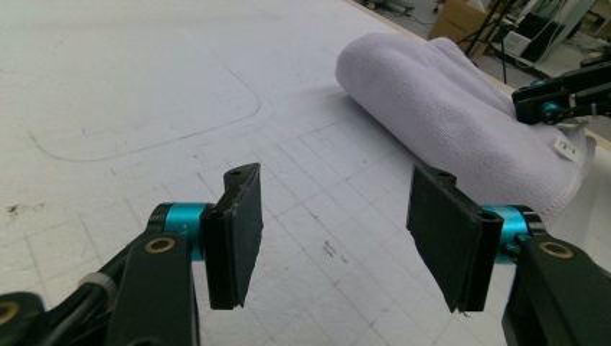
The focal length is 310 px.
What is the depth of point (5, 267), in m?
0.121
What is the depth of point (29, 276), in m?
0.121
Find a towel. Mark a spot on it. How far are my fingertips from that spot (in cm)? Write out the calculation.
Where the fingertips would meet: at (332, 193), depth ≈ 11.4 cm
Towel: at (447, 108), depth ≈ 21.6 cm
Ahead = object depth - fingertip depth = 21.6 - 11.4 = 10.2 cm
Right of the fingertips ≈ 8.8 cm
Down from the fingertips ≈ -5.2 cm
Straight-line distance = √(ahead² + right² + down²) = √(10.2² + 8.8² + (-5.2)²) = 14.4 cm
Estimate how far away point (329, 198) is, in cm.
19.2
